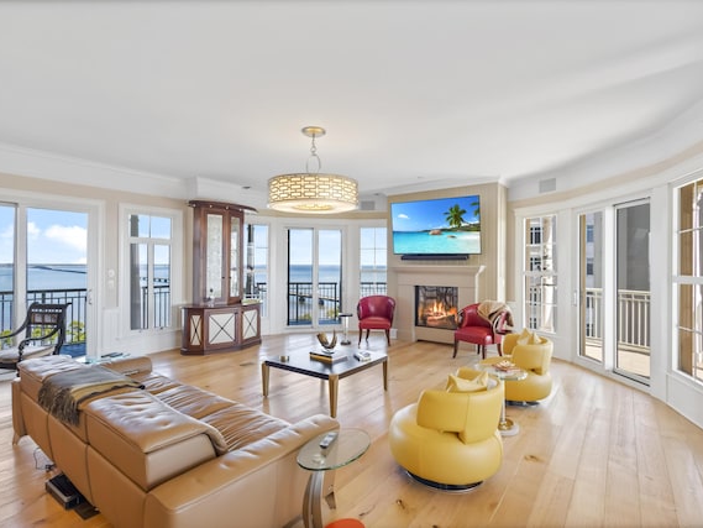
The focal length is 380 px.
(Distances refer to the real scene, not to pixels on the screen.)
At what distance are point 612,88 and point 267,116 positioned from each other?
9.32ft

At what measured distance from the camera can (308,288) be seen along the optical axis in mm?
7840

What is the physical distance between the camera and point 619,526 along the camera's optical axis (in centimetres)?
204

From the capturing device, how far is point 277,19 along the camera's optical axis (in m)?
2.08

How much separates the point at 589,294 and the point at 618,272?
1.24 metres

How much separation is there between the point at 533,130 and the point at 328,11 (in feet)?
8.90

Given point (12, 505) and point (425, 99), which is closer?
point (12, 505)

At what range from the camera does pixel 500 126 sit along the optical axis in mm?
3764

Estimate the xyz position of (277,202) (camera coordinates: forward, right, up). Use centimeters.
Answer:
(366, -72, 60)

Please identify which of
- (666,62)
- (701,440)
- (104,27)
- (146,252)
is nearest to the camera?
(104,27)

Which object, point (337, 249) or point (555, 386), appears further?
point (337, 249)

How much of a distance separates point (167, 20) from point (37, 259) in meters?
4.35

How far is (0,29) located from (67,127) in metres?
1.78

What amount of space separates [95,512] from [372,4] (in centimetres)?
315

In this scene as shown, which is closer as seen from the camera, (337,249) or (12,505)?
(12,505)

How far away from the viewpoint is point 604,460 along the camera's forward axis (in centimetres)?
272

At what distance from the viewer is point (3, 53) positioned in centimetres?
242

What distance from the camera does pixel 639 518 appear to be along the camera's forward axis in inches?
82.7

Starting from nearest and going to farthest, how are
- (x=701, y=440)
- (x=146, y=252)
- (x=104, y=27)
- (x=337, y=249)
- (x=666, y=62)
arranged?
(x=104, y=27), (x=666, y=62), (x=701, y=440), (x=146, y=252), (x=337, y=249)

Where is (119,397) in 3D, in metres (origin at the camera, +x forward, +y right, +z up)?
(1.92, -1.19, -0.68)

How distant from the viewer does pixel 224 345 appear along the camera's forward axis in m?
5.98

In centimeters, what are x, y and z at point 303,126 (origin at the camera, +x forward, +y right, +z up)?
(371, -48, 135)

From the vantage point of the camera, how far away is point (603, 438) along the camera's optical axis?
10.0ft
